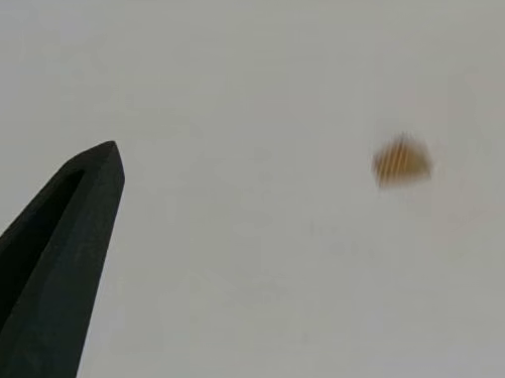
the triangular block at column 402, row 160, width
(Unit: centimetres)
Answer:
around 5.1 cm
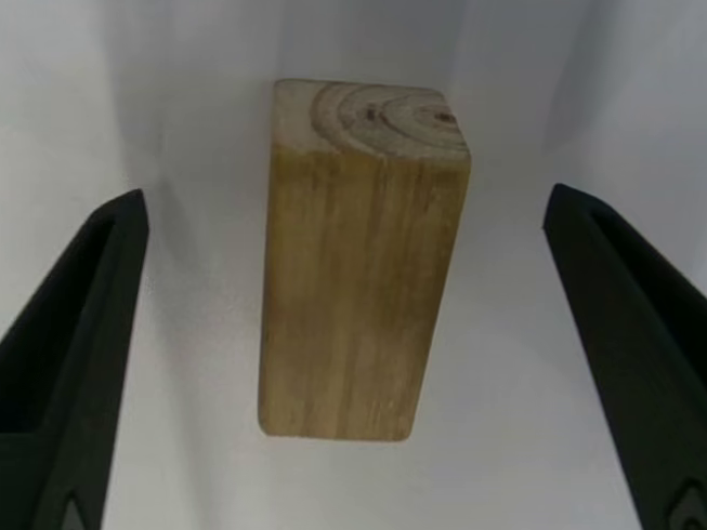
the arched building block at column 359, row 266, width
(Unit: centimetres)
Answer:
around 2.7 cm
